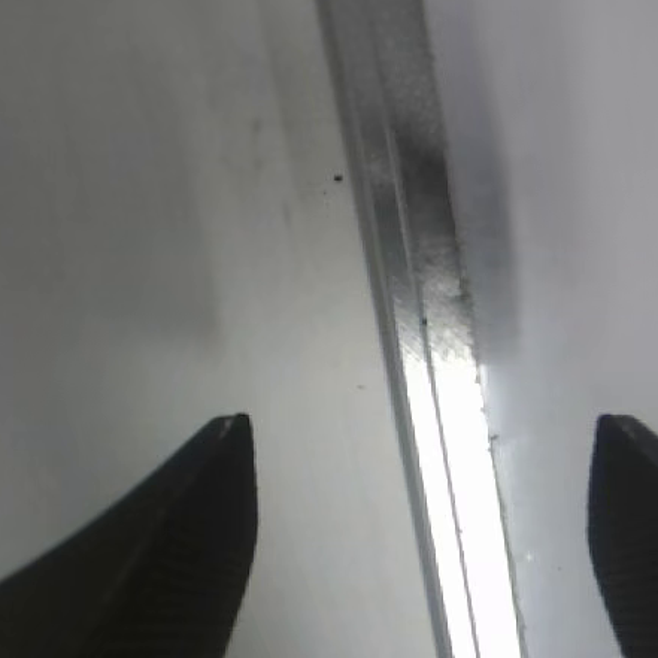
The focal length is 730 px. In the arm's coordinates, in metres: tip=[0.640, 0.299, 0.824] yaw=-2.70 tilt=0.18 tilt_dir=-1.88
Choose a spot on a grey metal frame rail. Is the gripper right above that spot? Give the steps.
Grey metal frame rail: pixel (403, 285)
Where the gripper would land: (378, 360)
Gap right in the image ≈ 0.005 m
Gap up in the image ≈ 0.018 m
Image right, in the arm's axes = (cos(yaw), sin(yaw)) = (cos(-2.70), sin(-2.70)) = (-0.904, -0.427)
Image up, in the arm's axes = (-sin(yaw), cos(yaw)) = (0.427, -0.904)
Move = gap right · image right + gap up · image up = 0.005 · (-0.904, -0.427) + 0.018 · (0.427, -0.904) = (0.003, -0.018) m
Target = tip + move = (0.640, 0.299) + (0.003, -0.018) = (0.643, 0.281) m
Distance to move = √(0.003² + (-0.018)²) = 0.018 m
Lined up (within 0.02 m)? 0.018 < 0.02, so yes
